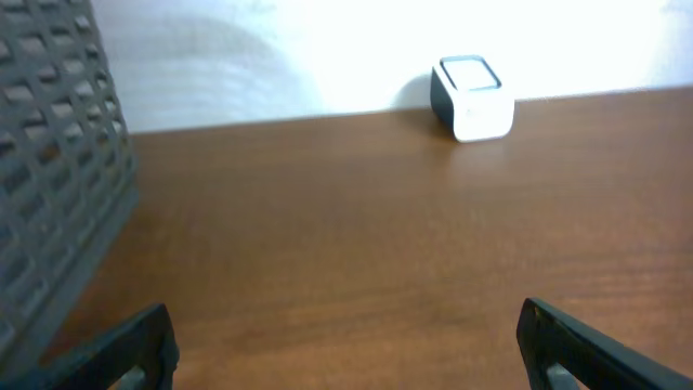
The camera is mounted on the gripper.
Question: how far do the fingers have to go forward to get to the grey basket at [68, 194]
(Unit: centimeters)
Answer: 17.3 cm.

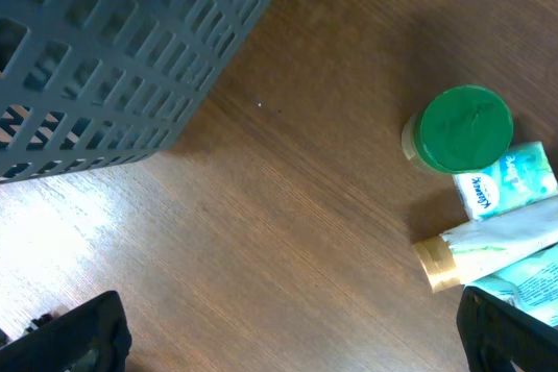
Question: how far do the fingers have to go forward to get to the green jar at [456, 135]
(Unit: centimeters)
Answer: 17.3 cm.

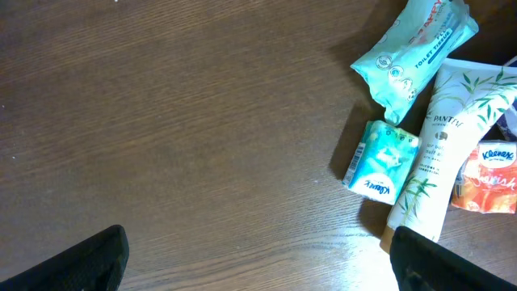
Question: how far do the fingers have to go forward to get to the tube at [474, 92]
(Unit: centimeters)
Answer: 17.3 cm.

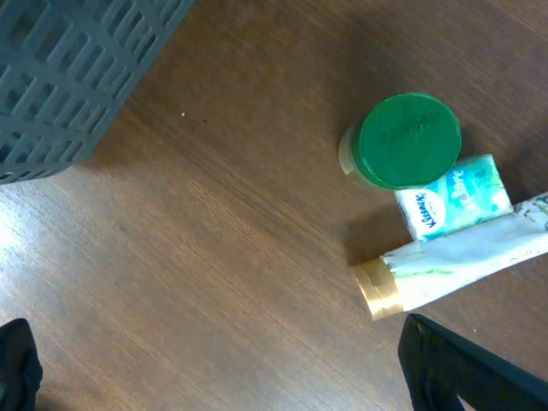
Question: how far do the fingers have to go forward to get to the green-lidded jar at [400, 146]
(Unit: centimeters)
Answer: 17.4 cm.

